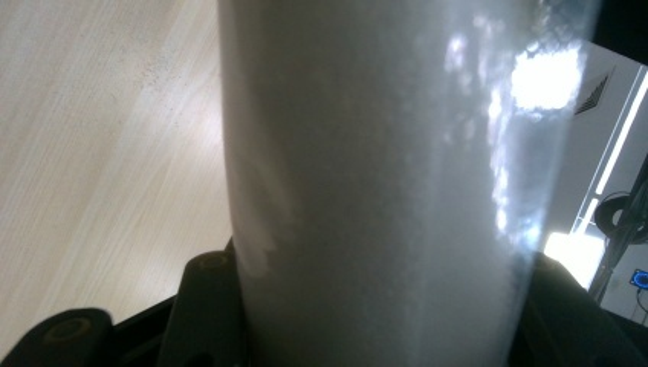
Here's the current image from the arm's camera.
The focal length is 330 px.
Query: The point at [164, 120] vs the point at [80, 115], which is nearer the lens?
Result: The point at [80, 115]
Query: How much is the distance from the point at [80, 115] to the point at [164, 120] in m? A rough figure will do.
Result: 0.07 metres
Query: Between the point at [149, 81] and the point at [20, 110], which is further from where the shot was taken?
Result: The point at [149, 81]
Query: How much distance separates the camera from the point at [196, 288] in m? A rough figure will do.
Result: 0.07 metres
Query: Quick check: how far is the point at [196, 288] from the point at [197, 234] in m? A rough figure will do.
Result: 0.31 metres
Query: distance the point at [20, 110] and the point at [149, 81]
Answer in m. A rough figure will do.
Result: 0.08 metres
Query: How far does the camera sit from the point at [197, 234] in m? A rough figure will do.
Result: 0.36 metres
